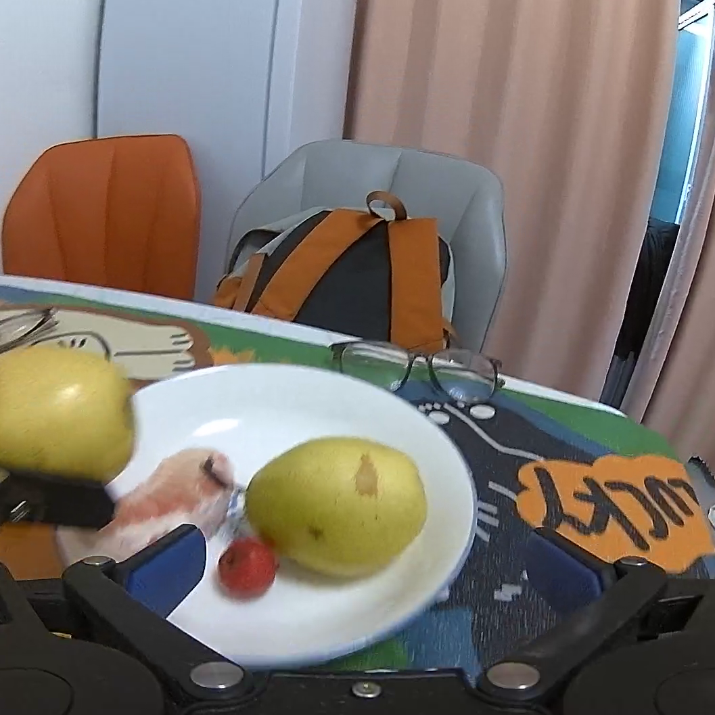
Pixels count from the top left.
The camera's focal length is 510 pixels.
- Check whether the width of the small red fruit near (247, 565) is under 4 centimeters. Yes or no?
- yes
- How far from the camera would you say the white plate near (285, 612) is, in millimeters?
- 203 millimeters
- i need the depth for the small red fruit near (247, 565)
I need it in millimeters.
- 188 millimeters
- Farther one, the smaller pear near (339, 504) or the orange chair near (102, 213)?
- the orange chair
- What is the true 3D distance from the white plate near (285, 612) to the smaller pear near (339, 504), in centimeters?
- 5.7 centimeters
